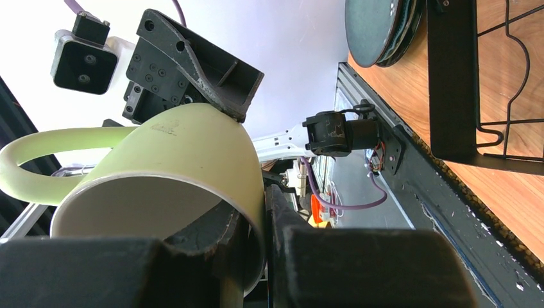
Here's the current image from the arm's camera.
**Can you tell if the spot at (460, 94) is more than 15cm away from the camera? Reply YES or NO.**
YES

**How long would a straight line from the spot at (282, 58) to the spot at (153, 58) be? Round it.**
60cm

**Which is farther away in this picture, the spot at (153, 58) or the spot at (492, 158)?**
the spot at (492, 158)

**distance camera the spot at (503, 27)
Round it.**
27cm

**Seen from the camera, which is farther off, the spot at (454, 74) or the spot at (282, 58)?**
the spot at (282, 58)

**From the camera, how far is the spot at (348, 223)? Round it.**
84cm

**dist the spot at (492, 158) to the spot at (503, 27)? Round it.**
13cm

